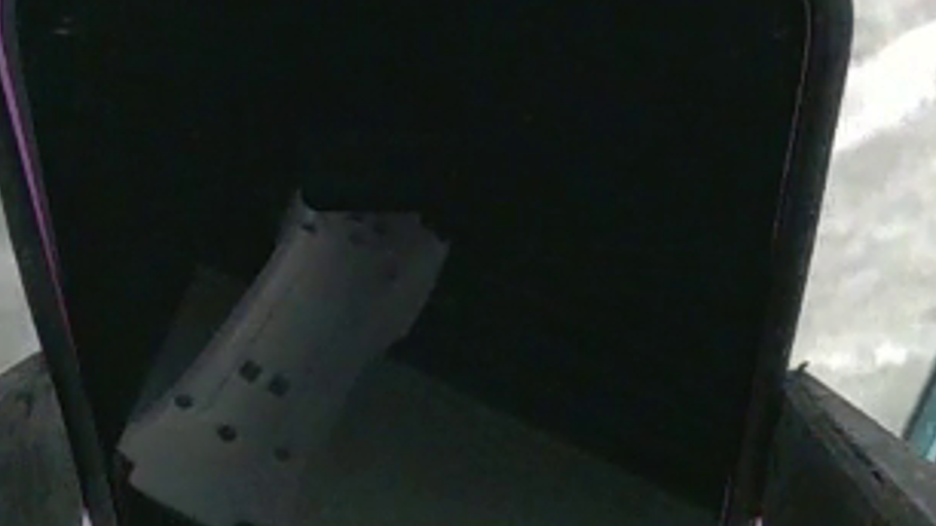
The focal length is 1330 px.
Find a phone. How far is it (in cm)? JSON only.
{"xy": [414, 87], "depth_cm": 11.5}
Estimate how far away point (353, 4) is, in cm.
11.1
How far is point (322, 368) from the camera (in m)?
0.131
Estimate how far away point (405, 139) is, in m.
0.118
